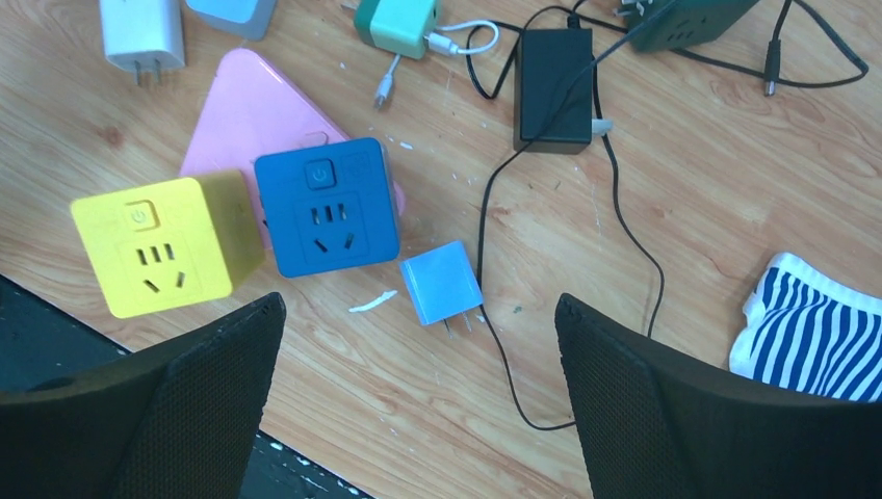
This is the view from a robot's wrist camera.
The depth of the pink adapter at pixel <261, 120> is 257 millimetres.
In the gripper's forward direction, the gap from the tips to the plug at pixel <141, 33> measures 196 millimetres.
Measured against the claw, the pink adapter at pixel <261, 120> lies left.
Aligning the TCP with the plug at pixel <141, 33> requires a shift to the left.
